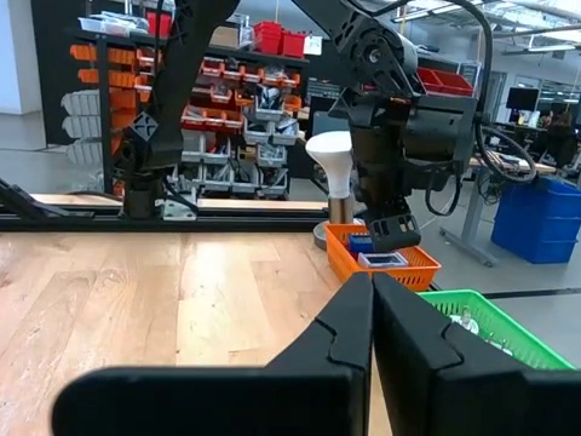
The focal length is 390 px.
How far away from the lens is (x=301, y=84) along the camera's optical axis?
7.551ft

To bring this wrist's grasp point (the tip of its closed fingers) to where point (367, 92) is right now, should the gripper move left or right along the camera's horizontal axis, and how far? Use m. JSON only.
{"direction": "right", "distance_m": 0.058}

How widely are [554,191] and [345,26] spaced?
3.019 meters

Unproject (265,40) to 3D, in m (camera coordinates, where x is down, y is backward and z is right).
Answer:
(-0.981, -2.189, -0.132)

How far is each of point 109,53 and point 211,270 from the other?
2278mm

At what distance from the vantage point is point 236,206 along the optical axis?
0.764 meters

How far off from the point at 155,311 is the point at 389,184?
296 mm

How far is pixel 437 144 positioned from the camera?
372mm

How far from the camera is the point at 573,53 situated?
14.476 ft

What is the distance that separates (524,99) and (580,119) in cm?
101.0

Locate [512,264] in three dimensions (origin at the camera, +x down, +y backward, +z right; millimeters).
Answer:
(358, -2830, 1702)

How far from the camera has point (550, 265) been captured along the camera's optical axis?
285.5 centimetres

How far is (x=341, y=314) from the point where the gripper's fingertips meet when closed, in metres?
0.033

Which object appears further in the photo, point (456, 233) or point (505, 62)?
point (505, 62)

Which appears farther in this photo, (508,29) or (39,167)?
(508,29)

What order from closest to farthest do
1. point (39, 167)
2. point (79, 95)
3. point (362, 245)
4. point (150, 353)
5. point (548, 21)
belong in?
point (150, 353) → point (362, 245) → point (79, 95) → point (39, 167) → point (548, 21)

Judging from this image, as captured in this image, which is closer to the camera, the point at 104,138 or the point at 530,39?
the point at 104,138

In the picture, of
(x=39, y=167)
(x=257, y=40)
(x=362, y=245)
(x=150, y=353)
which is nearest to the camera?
(x=150, y=353)

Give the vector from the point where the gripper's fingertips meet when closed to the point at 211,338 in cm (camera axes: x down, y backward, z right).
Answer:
(10.2, -29.4, -10.0)

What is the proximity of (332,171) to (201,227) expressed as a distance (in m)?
0.236

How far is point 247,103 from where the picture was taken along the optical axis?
87.55 inches

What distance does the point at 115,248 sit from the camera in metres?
0.578

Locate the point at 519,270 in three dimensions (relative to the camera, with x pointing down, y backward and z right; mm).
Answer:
(393, -2742, 1707)

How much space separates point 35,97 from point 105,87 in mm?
2640

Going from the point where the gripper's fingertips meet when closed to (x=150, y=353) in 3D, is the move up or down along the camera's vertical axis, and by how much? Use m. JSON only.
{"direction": "down", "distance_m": 0.106}

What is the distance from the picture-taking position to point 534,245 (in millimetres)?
2852

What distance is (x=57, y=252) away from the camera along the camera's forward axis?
55.5 cm
